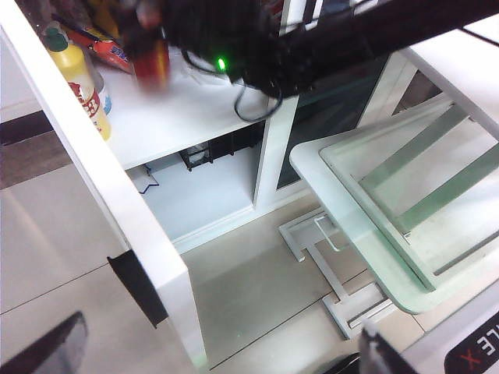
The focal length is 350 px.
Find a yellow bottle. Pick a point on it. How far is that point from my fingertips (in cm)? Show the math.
Where the fingertips would meet: pixel (221, 329), depth ≈ 9.5 cm
Yellow bottle: pixel (68, 58), depth ≈ 55.1 cm
Forward = object depth - fingertip depth = 55.1 - 9.5 = 45.6 cm
Right of the fingertips ≈ -28.2 cm
Down from the fingertips ≈ -24.0 cm
Distance = √(forward² + right² + down²) = √(45.6² + (-28.2)² + (-24.0)²) = 58.7 cm
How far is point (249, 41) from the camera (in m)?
0.403
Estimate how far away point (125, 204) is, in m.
0.199
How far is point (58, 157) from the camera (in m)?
1.287
